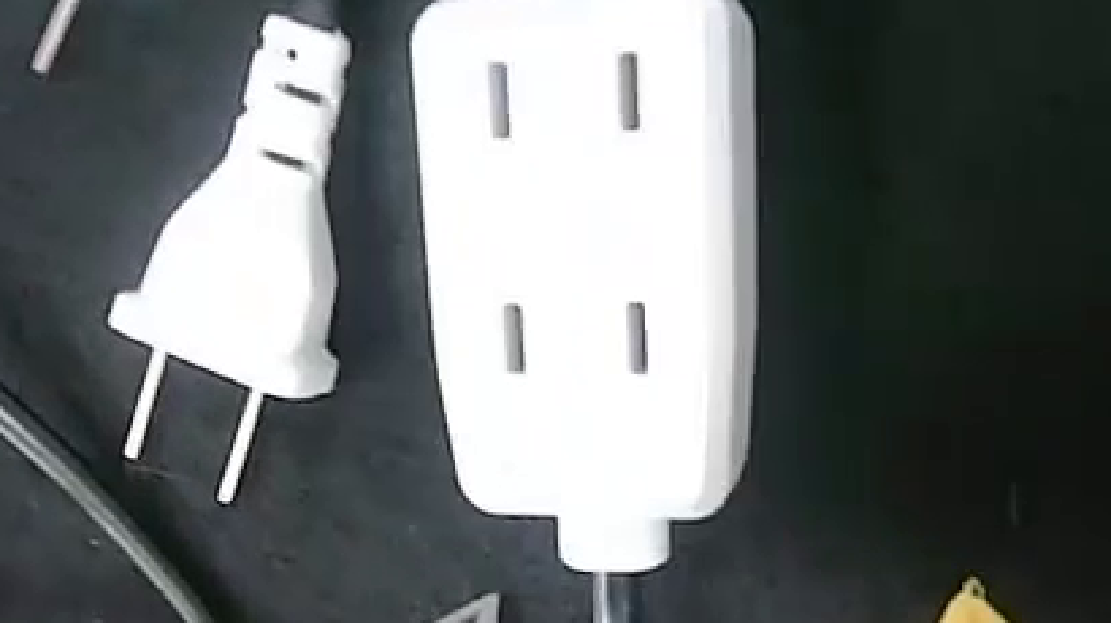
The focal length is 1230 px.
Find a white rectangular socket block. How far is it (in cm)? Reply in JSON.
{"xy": [583, 109], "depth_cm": 11.8}
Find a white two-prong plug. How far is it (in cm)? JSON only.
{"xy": [239, 285], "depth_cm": 14.4}
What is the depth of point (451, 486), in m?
0.149
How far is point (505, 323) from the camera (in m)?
0.126
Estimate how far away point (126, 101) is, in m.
0.149
